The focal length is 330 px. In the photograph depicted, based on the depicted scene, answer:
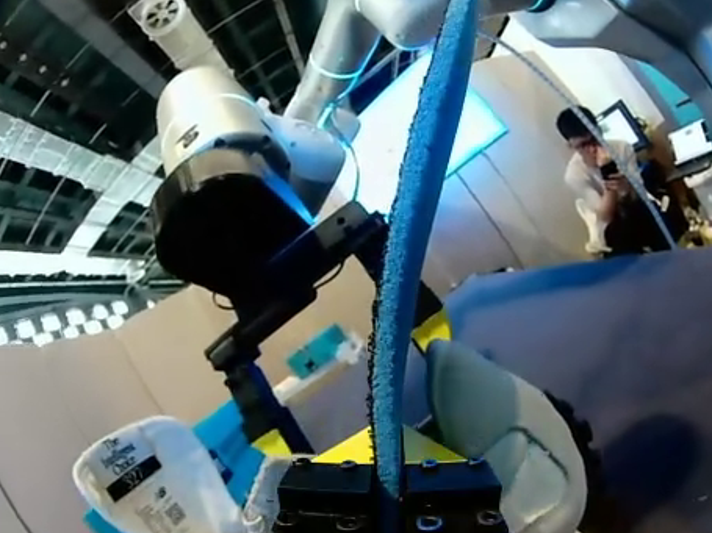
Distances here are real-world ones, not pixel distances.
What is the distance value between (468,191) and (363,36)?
1763mm

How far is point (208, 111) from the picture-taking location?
217 millimetres

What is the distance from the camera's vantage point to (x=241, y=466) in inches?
18.24

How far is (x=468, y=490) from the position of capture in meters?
0.061

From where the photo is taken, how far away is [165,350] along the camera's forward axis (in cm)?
230.8

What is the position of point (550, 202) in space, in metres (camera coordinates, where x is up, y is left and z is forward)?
(0.466, -1.286, 1.930)

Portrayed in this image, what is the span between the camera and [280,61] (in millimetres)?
4715

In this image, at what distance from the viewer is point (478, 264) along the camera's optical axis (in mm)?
2045

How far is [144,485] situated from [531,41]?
360.3cm

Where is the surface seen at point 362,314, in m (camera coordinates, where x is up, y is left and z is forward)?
(-0.352, -0.044, 2.395)

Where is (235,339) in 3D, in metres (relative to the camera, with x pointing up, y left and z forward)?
(-0.041, 0.072, 0.182)

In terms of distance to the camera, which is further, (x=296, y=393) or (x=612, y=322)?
(x=296, y=393)

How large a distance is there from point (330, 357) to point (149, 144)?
4281mm

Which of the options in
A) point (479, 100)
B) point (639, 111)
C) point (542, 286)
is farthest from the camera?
point (639, 111)

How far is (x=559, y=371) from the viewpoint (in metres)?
0.233

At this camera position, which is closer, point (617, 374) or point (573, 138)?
point (617, 374)

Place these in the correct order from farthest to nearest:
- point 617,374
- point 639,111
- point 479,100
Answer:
point 639,111, point 479,100, point 617,374

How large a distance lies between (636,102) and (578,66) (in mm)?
609

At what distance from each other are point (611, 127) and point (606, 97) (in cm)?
67.2

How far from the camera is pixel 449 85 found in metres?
0.065

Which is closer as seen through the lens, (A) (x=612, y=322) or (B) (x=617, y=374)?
(B) (x=617, y=374)

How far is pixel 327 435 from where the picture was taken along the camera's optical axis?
1.613 feet

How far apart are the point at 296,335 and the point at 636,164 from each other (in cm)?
250.7
